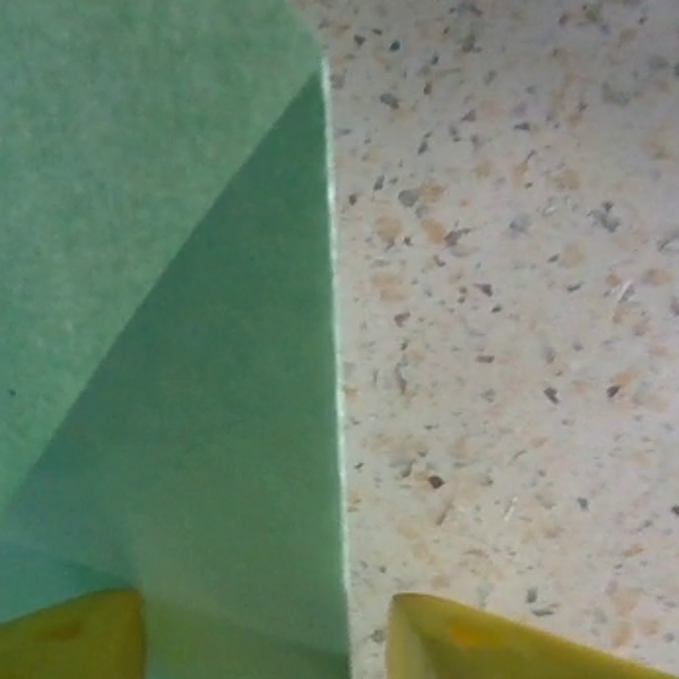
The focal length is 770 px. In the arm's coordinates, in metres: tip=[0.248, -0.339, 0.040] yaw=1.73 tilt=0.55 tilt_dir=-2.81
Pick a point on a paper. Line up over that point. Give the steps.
Paper: pixel (10, 120)
Spot straight below the gripper: (278, 597)
Offset right in the image ≈ -0.041 m
Offset up in the image ≈ 0.072 m
Image right, in the arm's axes = (cos(yaw), sin(yaw)) = (cos(1.73), sin(1.73)) = (-0.159, 0.987)
Image up, in the arm's axes = (-sin(yaw), cos(yaw)) = (-0.987, -0.159)
Move = offset right · image right + offset up · image up = -0.041 · (-0.159, 0.987) + 0.072 · (-0.987, -0.159) = (-0.065, -0.052) m
New position = tip + move = (0.248, -0.339) + (-0.065, -0.052) = (0.183, -0.391) m
Length of the move = √((-0.065)² + (-0.052)²) = 0.083 m
Lined up before moving (within 0.02 m)? 0.083 ≥ 0.02, so no
